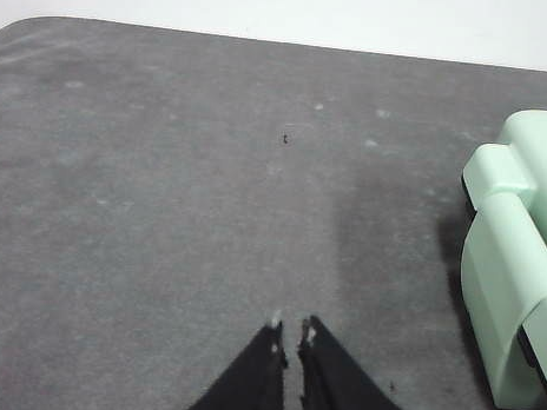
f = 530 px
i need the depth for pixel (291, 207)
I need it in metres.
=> 0.373 metres
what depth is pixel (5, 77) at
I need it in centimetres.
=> 52.2 centimetres
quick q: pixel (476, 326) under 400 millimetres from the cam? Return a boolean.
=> true
